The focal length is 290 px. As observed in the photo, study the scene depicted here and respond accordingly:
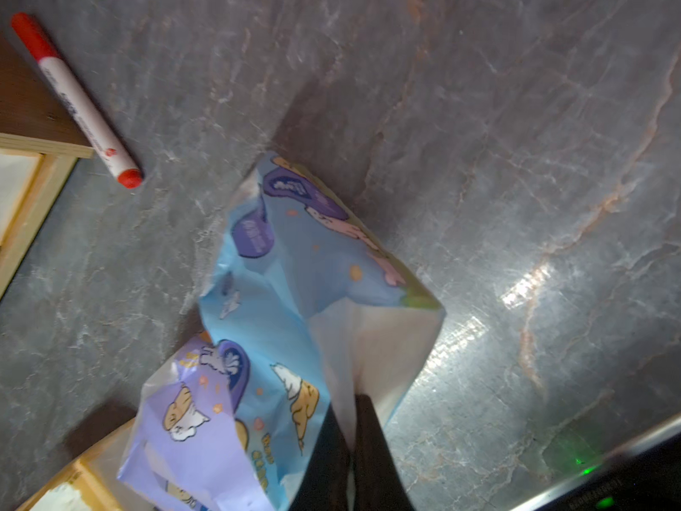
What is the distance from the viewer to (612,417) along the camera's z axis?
172 mm

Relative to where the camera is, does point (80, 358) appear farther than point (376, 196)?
Yes

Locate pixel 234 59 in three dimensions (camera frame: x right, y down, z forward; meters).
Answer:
(-0.073, -0.126, 0.197)

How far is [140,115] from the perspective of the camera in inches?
8.72

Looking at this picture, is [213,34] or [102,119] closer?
[213,34]

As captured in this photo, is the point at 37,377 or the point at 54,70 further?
the point at 37,377

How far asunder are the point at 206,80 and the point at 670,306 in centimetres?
31.8

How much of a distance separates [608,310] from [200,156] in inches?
11.15

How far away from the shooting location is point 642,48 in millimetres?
142

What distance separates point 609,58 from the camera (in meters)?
0.145

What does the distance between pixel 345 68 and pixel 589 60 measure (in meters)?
0.135

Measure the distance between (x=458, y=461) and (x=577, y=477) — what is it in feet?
0.239

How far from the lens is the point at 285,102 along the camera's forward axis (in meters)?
0.193

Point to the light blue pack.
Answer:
(297, 274)

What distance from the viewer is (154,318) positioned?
25.0 cm

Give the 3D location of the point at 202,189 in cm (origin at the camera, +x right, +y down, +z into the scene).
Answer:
(-10.5, -4.7, 21.9)

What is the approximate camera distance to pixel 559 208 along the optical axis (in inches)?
6.35

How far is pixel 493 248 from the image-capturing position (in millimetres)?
173
